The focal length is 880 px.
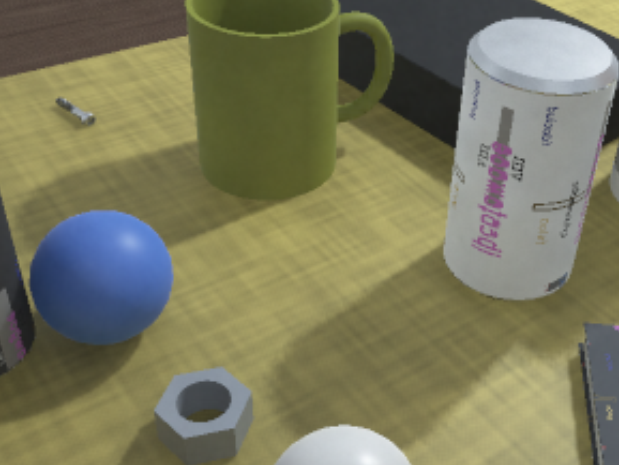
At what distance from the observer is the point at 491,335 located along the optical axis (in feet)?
1.319

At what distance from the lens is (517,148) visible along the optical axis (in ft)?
1.190

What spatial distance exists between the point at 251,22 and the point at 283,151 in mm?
82

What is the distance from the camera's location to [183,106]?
559 mm

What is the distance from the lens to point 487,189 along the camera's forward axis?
38.3 cm

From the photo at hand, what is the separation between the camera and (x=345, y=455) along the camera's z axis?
28.6 centimetres

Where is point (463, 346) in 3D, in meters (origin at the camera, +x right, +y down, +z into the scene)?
(0.071, 0.052, 0.397)

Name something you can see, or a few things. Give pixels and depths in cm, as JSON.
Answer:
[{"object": "mug", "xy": [273, 82], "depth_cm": 43.9}, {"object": "ball", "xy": [101, 277], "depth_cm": 36.5}]

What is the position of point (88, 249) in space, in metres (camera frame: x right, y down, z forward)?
(-0.085, 0.007, 0.368)

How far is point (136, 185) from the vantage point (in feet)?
1.621

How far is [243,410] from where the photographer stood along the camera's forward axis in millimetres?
349

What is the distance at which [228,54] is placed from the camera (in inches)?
17.07
